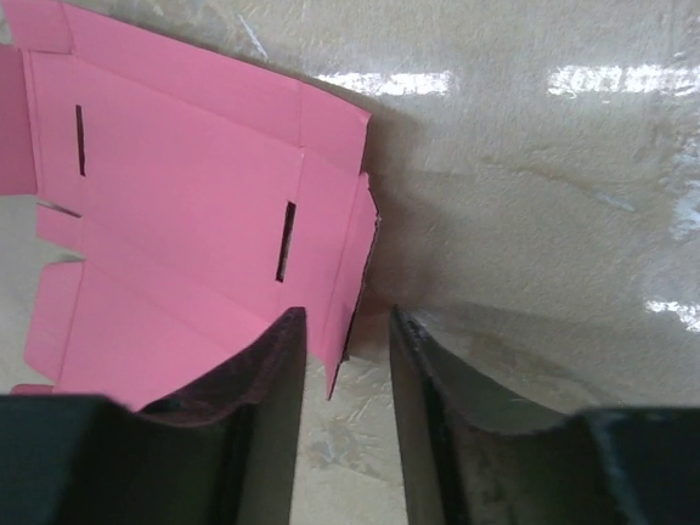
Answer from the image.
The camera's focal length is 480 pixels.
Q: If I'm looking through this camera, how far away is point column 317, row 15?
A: 0.163 meters from the camera.
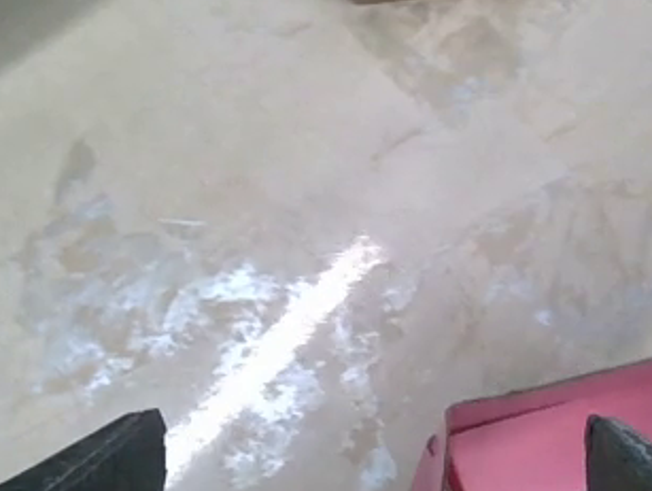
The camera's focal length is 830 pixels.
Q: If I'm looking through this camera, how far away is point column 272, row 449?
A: 0.346 meters from the camera.
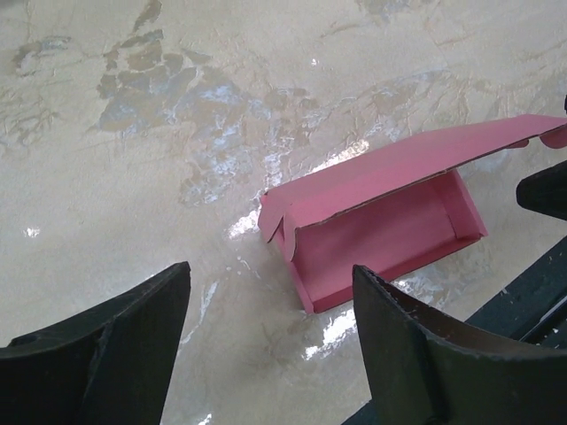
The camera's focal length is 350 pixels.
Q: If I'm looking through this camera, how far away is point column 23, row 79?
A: 0.254 meters from the camera.
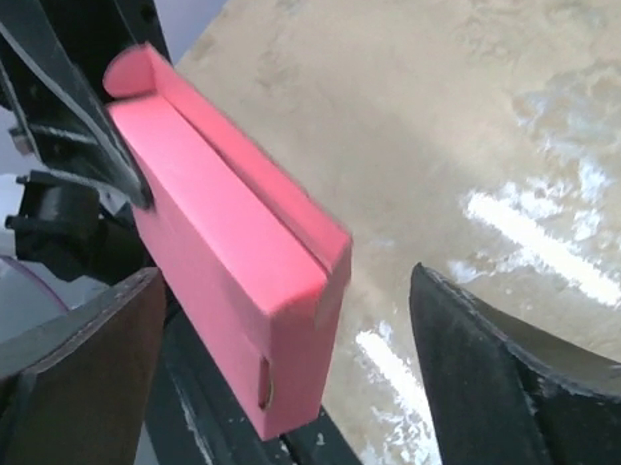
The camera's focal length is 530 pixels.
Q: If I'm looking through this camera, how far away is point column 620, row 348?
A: 0.295 meters from the camera.
